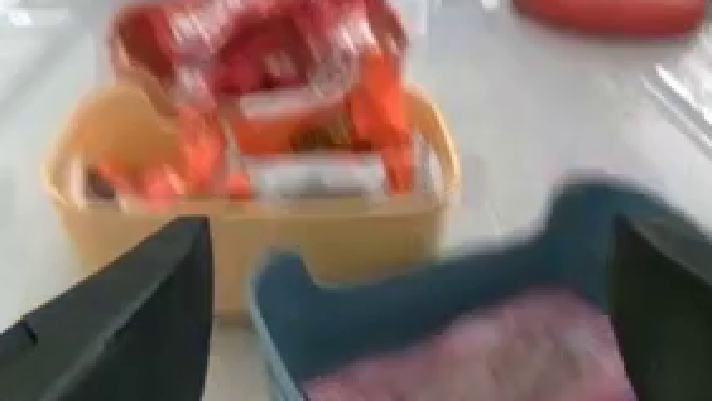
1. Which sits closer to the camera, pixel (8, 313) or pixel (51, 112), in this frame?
Pixel (8, 313)
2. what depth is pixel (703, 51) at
577 mm
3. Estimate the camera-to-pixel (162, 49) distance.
411 mm
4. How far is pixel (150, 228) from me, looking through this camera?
282 mm
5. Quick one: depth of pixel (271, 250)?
286 mm
